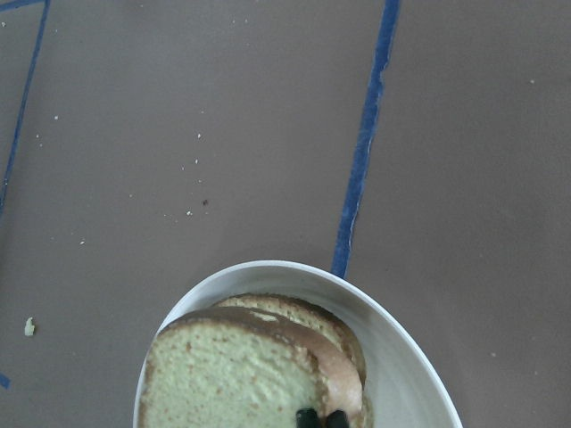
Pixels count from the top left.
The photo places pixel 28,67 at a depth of 46.1 centimeters.
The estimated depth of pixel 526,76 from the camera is 19.9 centimeters.
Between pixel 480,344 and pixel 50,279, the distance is 36.1 centimeters.
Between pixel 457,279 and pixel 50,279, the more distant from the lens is pixel 50,279.
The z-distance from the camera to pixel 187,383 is 15.9 centimeters.
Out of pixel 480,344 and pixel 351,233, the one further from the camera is pixel 351,233.
